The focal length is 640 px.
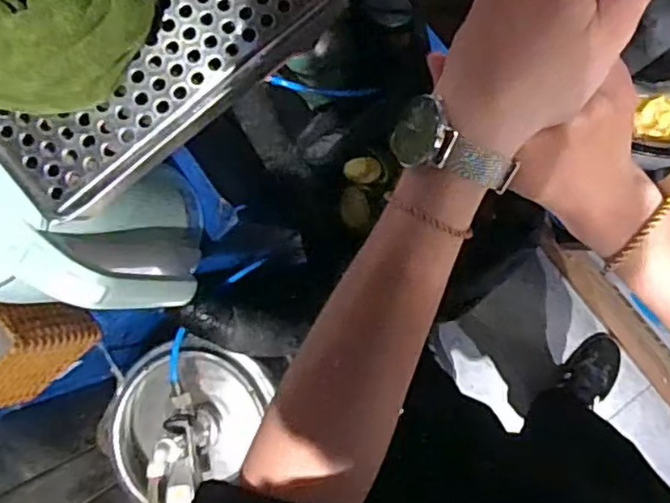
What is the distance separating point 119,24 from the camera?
356 mm

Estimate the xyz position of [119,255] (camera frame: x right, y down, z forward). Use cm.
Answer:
(-20.6, 0.0, 66.5)

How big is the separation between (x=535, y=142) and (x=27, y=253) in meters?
0.441

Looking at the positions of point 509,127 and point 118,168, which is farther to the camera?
point 118,168

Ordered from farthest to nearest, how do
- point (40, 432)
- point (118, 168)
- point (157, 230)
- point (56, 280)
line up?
point (40, 432) > point (157, 230) > point (56, 280) > point (118, 168)

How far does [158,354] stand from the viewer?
92.7 centimetres

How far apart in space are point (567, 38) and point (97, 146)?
293mm

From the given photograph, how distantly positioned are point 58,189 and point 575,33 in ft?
1.049

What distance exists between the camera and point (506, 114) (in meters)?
0.250

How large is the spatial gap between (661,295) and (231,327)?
0.640 metres

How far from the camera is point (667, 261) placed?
303mm

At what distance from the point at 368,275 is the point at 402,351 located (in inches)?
1.62

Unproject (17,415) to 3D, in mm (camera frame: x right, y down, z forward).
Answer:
(-397, 202, 912)

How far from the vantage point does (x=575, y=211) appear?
1.031 ft

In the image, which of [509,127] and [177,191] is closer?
[509,127]

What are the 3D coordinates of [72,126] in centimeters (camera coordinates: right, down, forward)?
(-15.6, -7.7, 40.7)

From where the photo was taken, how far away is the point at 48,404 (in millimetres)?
959

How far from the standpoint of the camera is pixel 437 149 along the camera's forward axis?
0.257m

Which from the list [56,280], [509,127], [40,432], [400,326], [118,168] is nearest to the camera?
[509,127]

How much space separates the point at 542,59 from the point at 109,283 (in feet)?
1.428

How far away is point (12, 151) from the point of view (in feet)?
1.373

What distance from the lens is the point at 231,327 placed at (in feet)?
2.855

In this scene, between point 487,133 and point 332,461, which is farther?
point 332,461
